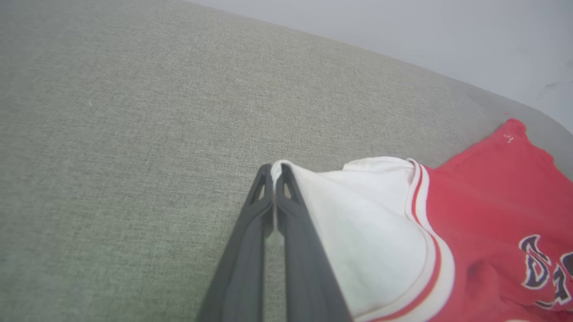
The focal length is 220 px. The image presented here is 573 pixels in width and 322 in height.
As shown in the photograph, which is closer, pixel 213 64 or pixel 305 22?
pixel 213 64

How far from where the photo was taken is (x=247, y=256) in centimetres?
6.1

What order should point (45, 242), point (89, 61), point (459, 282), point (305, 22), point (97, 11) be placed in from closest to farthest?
1. point (45, 242)
2. point (459, 282)
3. point (89, 61)
4. point (97, 11)
5. point (305, 22)

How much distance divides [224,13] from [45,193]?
32.1 cm

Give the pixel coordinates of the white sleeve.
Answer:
(358, 223)

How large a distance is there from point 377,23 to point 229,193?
53.1cm

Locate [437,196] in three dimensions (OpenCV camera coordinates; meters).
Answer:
(0.140, 0.038, 0.200)

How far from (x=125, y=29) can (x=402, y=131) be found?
1.075 feet

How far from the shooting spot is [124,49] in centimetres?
21.3

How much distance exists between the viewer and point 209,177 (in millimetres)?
156

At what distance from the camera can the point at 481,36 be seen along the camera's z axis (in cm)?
50.6

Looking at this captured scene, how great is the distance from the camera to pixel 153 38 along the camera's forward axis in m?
0.236

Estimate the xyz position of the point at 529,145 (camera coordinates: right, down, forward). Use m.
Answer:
(0.361, -0.014, 0.307)

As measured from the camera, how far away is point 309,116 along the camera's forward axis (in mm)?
217

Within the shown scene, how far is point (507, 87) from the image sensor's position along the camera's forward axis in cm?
61.9

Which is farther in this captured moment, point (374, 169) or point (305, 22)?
point (305, 22)

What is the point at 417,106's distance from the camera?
28.4 centimetres

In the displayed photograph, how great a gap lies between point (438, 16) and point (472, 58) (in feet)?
0.568
